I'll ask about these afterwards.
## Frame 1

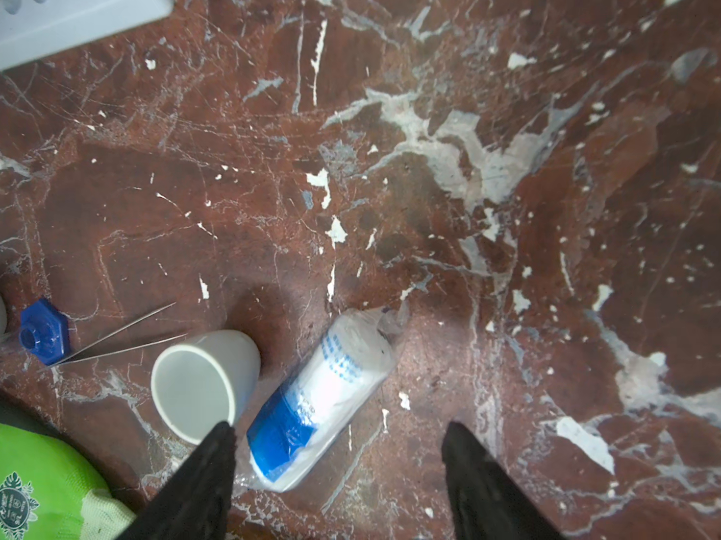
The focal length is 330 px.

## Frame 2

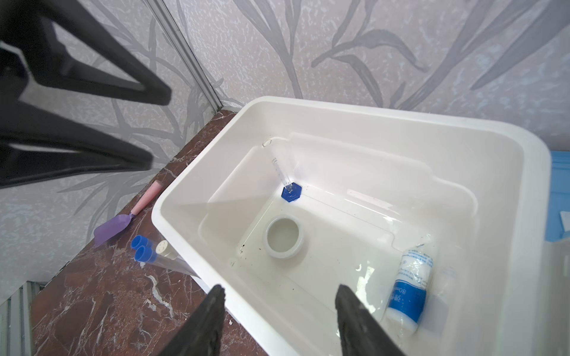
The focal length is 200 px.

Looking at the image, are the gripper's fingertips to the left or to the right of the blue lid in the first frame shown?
right

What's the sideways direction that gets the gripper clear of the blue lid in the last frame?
right

